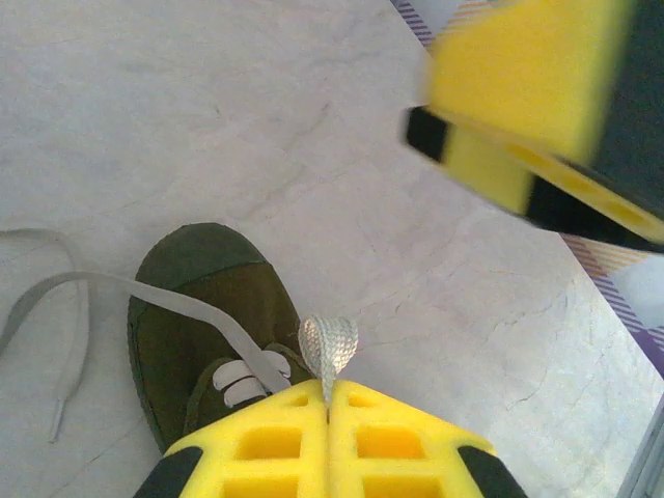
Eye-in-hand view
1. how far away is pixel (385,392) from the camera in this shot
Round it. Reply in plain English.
30cm from the camera.
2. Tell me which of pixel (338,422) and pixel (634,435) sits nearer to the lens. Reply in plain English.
Pixel (338,422).
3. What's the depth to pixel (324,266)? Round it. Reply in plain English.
About 33cm.
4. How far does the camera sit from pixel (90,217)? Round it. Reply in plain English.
Roughly 26cm.
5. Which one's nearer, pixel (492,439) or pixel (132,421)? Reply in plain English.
Pixel (132,421), I think.
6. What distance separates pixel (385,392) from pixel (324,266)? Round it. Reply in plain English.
The distance is about 11cm.
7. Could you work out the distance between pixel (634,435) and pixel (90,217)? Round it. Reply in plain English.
Somewhere around 54cm.
